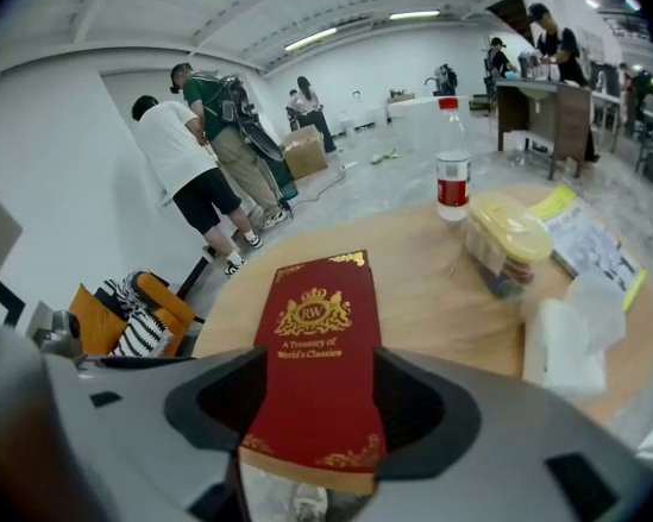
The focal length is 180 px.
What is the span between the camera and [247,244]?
61.71 inches

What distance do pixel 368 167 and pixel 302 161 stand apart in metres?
1.022

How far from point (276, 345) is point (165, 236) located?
1.805 m

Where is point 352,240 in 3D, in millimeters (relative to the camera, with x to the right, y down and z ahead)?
(58, -45, 394)

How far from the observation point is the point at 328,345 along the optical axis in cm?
19.7

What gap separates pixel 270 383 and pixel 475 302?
11.29 inches

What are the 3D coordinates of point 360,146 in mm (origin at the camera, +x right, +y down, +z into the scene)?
(624, -2019, 2847)

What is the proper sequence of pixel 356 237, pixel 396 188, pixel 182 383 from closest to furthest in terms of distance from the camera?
pixel 182 383 → pixel 356 237 → pixel 396 188

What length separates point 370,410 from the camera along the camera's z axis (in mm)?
137

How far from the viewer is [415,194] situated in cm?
128.0

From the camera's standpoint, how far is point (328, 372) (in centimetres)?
17.5

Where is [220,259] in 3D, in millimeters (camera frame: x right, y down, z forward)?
(-1066, -11, 1647)

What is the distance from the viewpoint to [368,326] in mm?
197

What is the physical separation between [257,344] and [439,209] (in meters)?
0.418

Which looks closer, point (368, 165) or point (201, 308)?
point (201, 308)

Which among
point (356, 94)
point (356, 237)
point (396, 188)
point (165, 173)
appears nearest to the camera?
point (356, 237)

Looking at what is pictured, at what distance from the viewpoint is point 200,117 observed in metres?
0.953

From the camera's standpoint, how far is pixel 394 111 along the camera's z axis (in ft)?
6.879

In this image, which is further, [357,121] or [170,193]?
[357,121]

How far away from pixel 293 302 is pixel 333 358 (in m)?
0.107

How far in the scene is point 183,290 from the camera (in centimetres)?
140.7

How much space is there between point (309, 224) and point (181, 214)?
1.209 m
